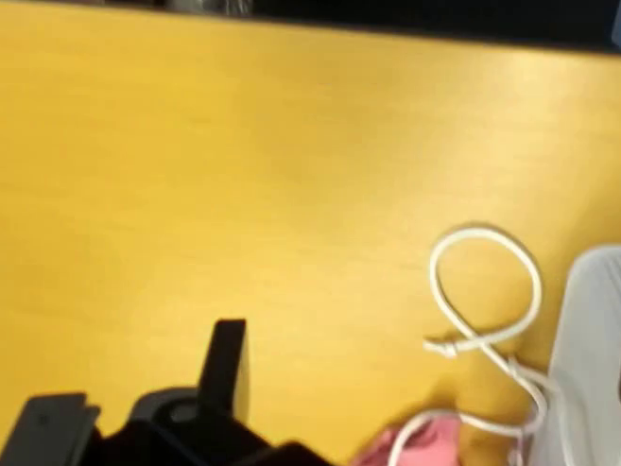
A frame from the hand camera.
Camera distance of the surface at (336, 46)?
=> 47.4 centimeters or so.
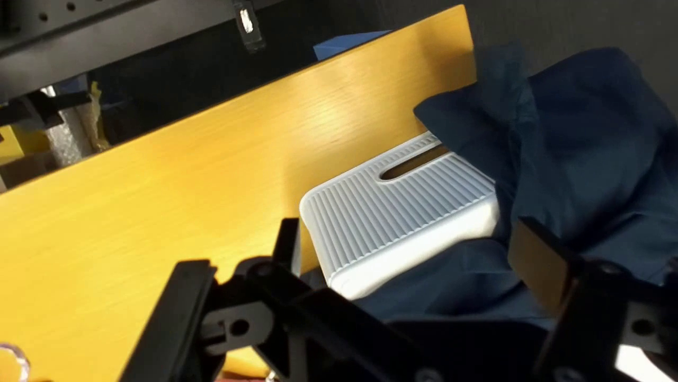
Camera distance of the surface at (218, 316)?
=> 9.9 centimeters or so.
